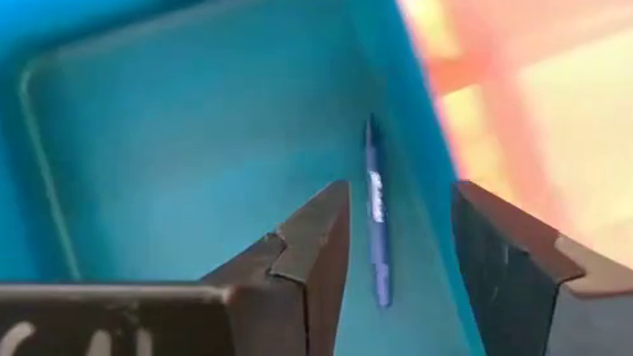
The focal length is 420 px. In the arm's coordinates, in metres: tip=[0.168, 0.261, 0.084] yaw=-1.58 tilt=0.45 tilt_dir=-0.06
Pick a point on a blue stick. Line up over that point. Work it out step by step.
Blue stick: at (376, 208)
Going straight down, the gripper lands at: (387, 187)
Error right in the image ≈ -0.005 m
Error up in the image ≈ -0.010 m
Image right, in the arm's axes = (cos(yaw), sin(yaw)) = (cos(-1.58), sin(-1.58)) = (-0.009, -1.000)
Image up, in the arm's axes = (-sin(yaw), cos(yaw)) = (1.000, -0.009)
Move = error right × image right + error up × image up = -0.005 × (-0.009, -1.000) + (-0.010) × (1.000, -0.009) = (-0.010, 0.005) m
Target = tip + move = (0.168, 0.261) + (-0.010, 0.005) = (0.158, 0.266) m
Length of the move = √((-0.010)² + 0.005²) = 0.011 m
Lined up to begin with (within 0.02 m)? 0.011 < 0.02, so yes
